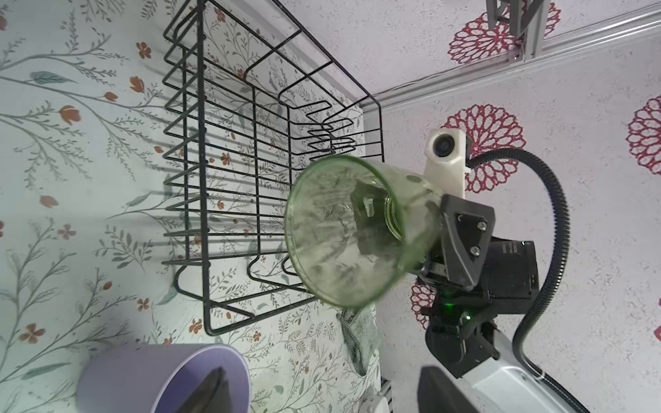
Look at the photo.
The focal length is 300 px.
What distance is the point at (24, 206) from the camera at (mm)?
About 236 mm.
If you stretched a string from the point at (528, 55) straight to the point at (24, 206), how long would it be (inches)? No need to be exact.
About 34 in.
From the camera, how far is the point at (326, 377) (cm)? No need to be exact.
About 57 cm.
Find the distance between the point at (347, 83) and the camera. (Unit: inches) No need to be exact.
About 31 in.
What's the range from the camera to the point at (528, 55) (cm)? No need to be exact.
About 68 cm.
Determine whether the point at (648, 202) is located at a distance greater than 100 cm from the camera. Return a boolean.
False
